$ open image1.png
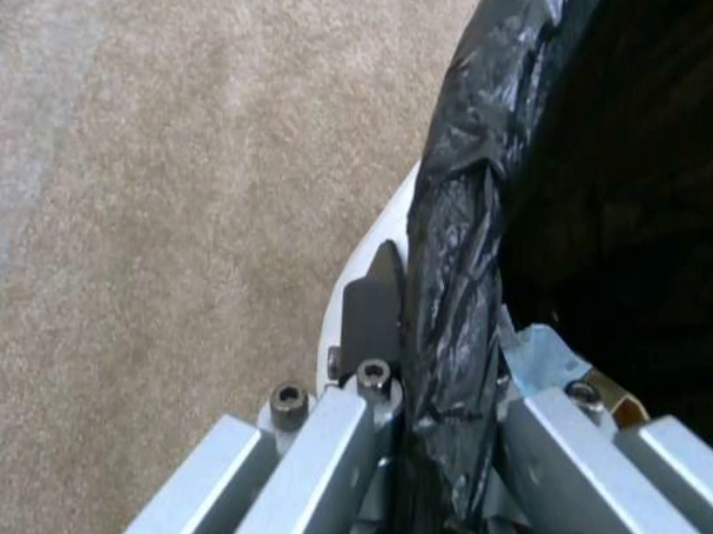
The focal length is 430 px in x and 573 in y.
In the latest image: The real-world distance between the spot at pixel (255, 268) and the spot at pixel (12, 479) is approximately 20 cm.
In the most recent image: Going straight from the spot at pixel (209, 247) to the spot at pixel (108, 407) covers 12 cm.
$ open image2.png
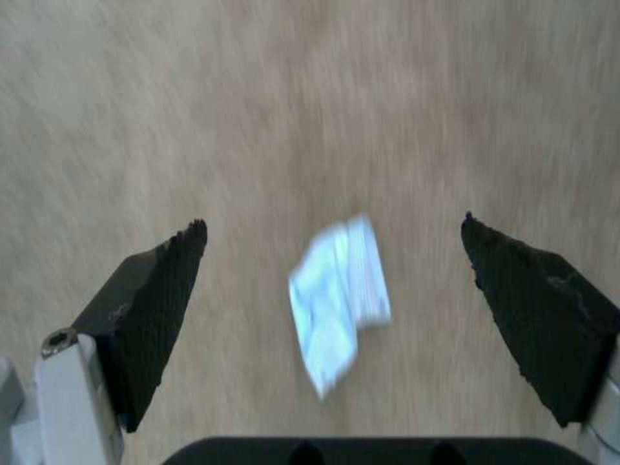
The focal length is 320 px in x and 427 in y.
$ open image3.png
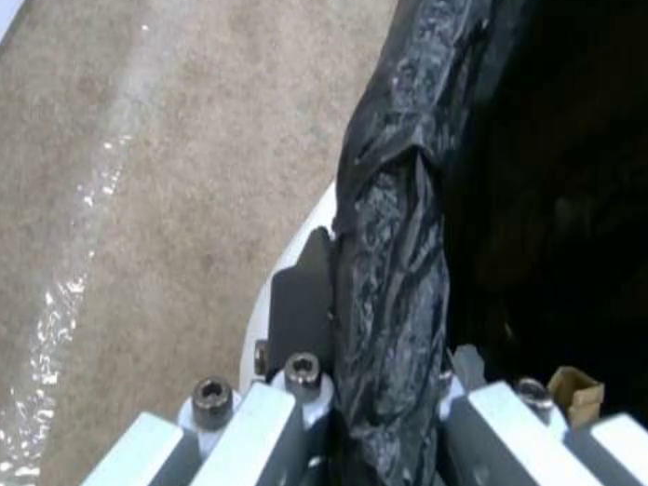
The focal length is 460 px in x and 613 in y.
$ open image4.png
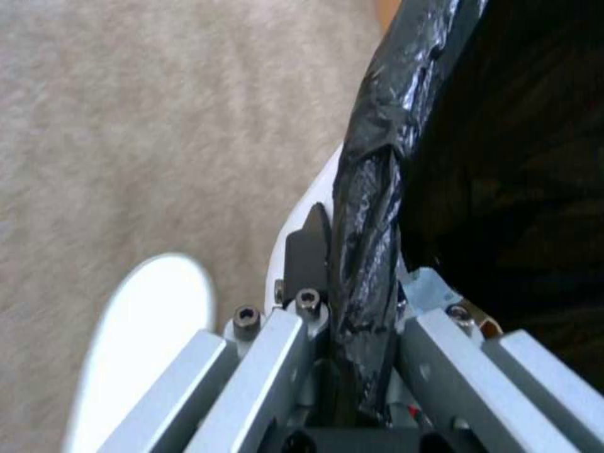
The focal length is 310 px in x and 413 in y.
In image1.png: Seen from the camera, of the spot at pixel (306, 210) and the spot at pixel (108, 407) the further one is the spot at pixel (306, 210).
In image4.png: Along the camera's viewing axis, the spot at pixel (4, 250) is 29 cm out.
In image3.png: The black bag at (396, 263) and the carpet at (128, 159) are 51 cm apart.
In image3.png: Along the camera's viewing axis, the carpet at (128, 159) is 53 cm out.
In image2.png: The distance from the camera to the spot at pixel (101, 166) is 33 cm.
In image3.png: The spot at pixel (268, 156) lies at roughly 59 cm from the camera.
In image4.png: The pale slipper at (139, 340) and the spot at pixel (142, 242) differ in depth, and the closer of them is the pale slipper at (139, 340).
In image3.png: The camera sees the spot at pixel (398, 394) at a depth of 8 cm.
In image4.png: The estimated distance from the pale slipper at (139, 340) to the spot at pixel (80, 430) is 8 cm.
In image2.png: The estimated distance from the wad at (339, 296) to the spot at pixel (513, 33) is 31 cm.
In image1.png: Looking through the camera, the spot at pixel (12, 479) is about 28 cm away.
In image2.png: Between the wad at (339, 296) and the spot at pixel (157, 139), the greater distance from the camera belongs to the spot at pixel (157, 139).
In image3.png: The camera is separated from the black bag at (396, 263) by 9 cm.
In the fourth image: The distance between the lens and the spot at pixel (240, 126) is 47 cm.
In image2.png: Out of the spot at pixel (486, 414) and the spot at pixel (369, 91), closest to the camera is the spot at pixel (486, 414).
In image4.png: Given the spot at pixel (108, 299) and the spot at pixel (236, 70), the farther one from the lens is the spot at pixel (236, 70).
